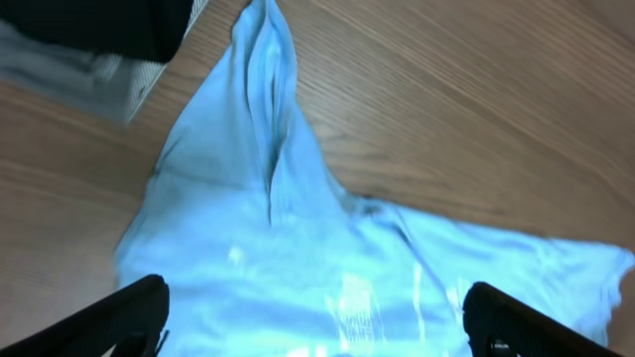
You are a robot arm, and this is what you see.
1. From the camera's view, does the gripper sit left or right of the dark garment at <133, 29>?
Right
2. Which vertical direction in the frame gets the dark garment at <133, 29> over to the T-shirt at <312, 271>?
Down
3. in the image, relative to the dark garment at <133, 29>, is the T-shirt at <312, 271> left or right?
Right
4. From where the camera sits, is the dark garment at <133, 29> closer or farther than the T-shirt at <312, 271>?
Closer
